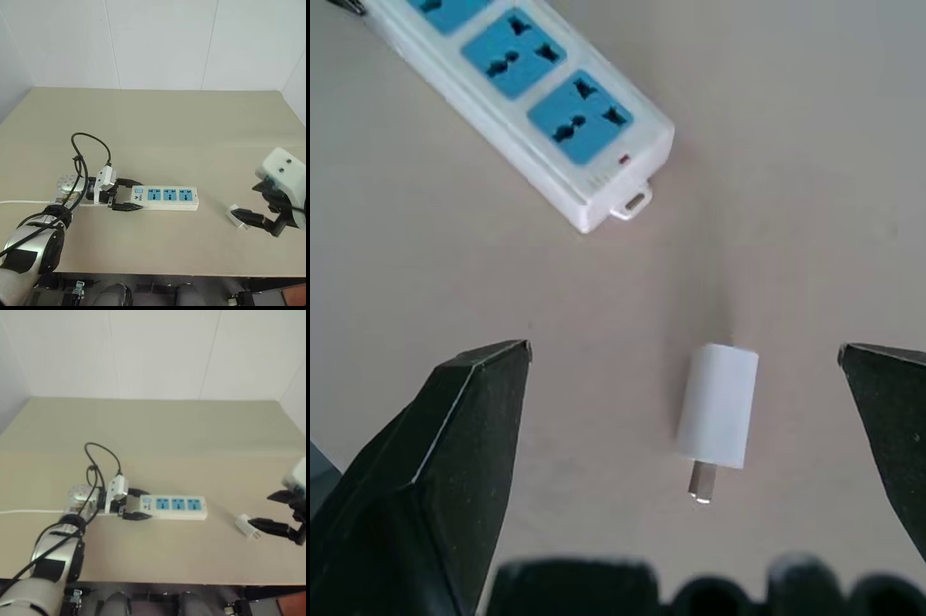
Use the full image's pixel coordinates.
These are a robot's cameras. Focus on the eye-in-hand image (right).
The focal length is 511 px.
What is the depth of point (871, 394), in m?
0.093
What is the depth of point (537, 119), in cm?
22.3
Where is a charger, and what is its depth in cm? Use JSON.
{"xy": [720, 399], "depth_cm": 21.5}
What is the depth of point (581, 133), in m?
0.224
